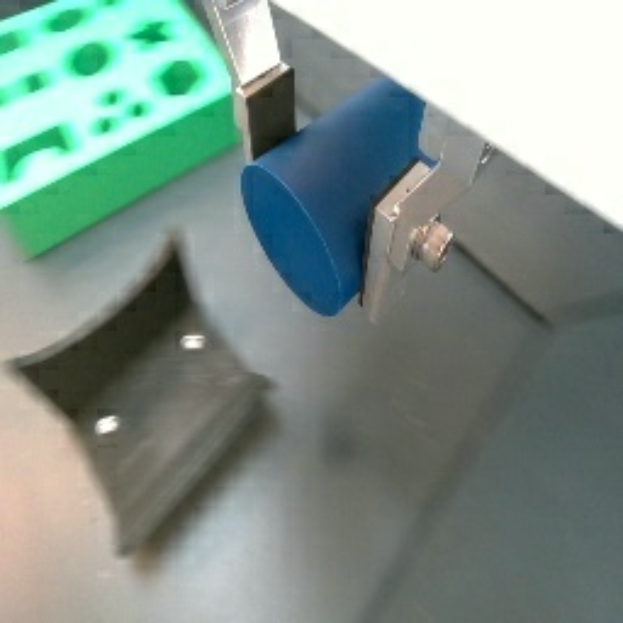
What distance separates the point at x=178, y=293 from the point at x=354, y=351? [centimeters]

approx. 14.6 centimeters

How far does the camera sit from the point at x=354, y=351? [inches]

approx. 12.4 inches

